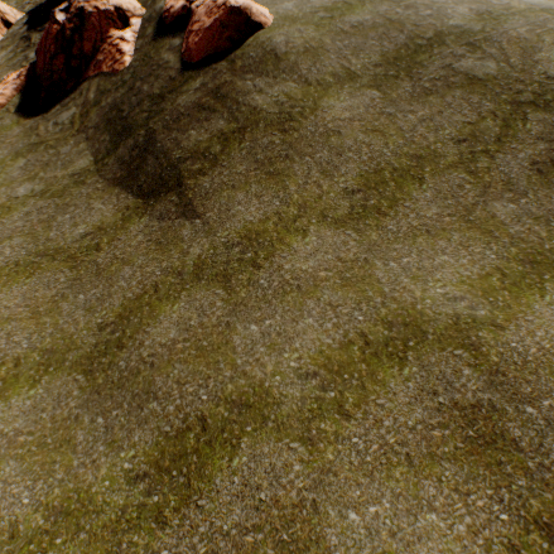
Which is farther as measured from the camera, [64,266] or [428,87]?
[428,87]

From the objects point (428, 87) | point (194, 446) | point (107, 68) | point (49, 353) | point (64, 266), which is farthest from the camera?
point (107, 68)

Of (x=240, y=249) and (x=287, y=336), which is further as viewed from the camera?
(x=240, y=249)

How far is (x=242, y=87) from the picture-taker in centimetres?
1115

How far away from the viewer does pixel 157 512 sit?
19.2 ft

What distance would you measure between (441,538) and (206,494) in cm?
315

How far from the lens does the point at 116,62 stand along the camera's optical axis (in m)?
14.5

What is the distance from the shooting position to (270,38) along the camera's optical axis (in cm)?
1176

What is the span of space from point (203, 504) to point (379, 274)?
487 cm

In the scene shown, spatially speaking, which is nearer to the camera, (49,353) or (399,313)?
(399,313)

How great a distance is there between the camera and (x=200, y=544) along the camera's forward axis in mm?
5536

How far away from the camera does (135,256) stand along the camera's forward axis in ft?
30.1

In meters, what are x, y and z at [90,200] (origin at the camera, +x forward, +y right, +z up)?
(11.08, -5.25, 2.18)

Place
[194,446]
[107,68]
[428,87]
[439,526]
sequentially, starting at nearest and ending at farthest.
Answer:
1. [439,526]
2. [194,446]
3. [428,87]
4. [107,68]

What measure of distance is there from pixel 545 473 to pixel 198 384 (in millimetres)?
5143

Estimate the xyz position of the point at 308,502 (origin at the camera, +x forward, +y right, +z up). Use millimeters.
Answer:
(5583, 412, -3015)

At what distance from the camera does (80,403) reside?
7.23 meters

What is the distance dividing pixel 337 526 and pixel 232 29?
1275 cm

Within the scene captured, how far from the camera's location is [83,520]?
19.4 feet

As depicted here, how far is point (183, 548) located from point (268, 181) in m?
7.13

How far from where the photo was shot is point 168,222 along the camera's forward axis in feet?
31.3

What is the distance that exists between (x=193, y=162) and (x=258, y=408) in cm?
655

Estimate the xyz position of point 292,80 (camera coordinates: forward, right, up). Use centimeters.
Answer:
(1110, 41, 554)
